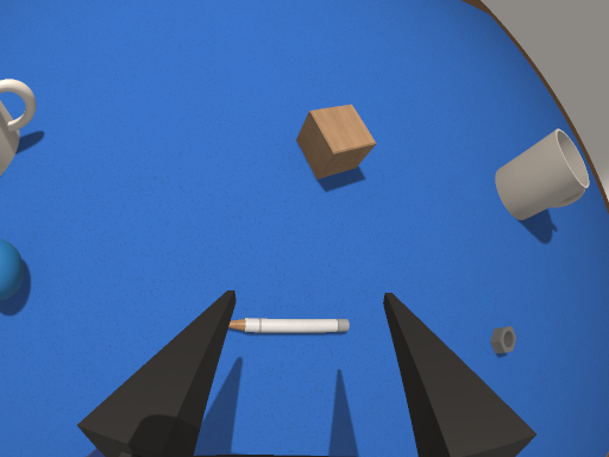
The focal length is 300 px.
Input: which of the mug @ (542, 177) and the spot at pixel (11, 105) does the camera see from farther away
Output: The mug @ (542, 177)
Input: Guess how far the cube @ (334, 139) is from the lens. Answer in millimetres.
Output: 218 mm
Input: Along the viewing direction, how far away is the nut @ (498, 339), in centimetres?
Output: 23.9 cm
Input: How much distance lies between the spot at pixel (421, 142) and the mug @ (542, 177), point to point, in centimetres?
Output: 14.8 cm
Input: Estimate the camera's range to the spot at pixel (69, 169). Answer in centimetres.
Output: 19.2 cm
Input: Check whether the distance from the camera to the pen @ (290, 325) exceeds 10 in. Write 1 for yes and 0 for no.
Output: 0
